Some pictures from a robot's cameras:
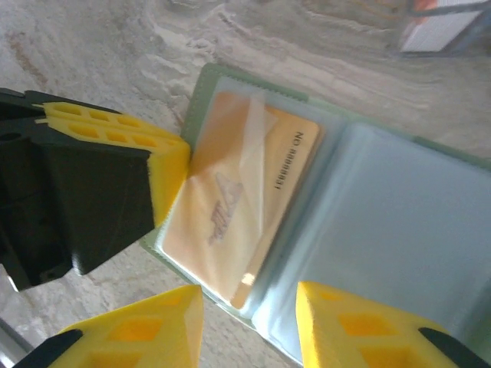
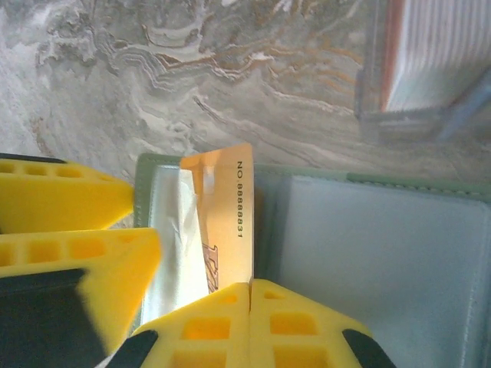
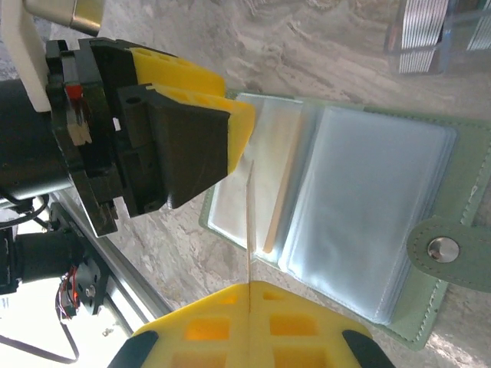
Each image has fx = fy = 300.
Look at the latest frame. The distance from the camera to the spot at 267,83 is 198 mm.
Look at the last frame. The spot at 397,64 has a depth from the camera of 145 mm.
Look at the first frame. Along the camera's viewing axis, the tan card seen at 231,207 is 135 mm out.
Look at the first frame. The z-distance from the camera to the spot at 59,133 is 101 mm.
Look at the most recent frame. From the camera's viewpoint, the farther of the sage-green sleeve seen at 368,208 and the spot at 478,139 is the sage-green sleeve seen at 368,208.
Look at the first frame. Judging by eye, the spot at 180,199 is 150 mm from the camera.
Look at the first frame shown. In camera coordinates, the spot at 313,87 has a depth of 129 mm.
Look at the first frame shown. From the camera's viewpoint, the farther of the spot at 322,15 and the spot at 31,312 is the spot at 31,312.
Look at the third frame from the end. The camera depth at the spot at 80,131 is 114 mm.
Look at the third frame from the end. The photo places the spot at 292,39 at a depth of 134 mm.
